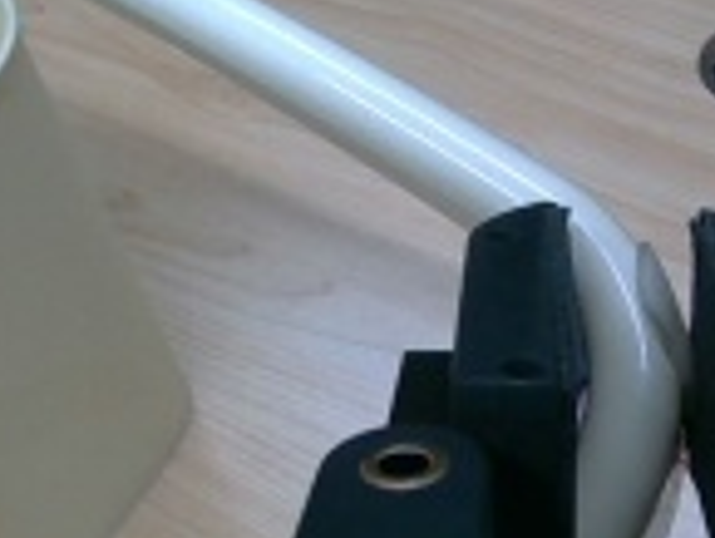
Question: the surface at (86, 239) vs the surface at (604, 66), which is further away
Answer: The surface at (604, 66)

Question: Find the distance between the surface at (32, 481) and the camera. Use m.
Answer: 0.273m

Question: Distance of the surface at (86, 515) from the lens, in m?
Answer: 0.297m

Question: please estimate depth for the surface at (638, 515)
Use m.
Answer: 0.087m

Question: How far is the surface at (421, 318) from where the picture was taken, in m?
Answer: 0.335m

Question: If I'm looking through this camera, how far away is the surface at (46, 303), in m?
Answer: 0.253m

